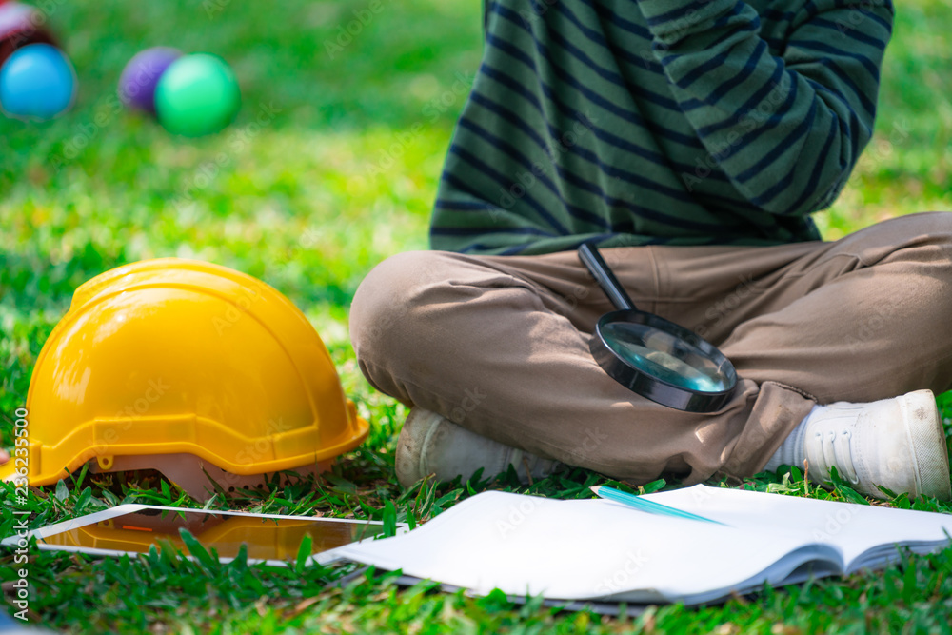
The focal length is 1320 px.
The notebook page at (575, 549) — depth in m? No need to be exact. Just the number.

0.80

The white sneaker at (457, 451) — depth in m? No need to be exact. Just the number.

0.97

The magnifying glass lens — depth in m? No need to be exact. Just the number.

0.97

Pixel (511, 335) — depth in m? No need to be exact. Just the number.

0.95

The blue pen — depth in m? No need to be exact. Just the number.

0.85

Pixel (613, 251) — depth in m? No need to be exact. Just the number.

1.06

